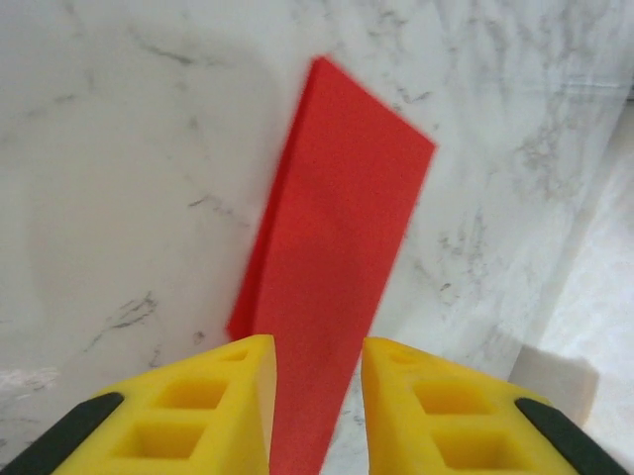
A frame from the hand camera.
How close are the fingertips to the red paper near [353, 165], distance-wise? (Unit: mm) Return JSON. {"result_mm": 89}
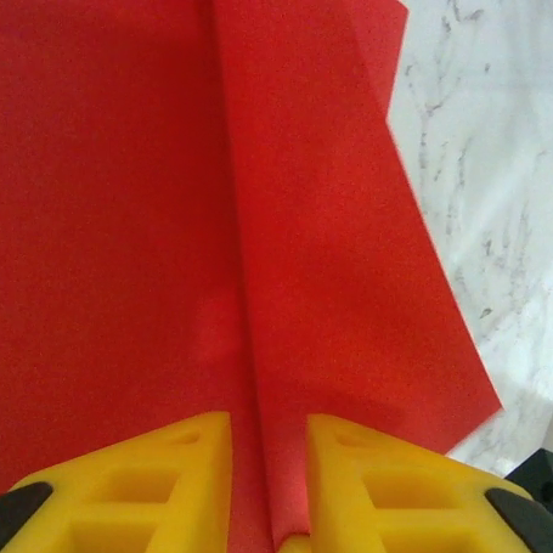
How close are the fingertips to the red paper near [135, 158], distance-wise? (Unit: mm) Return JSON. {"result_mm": 58}
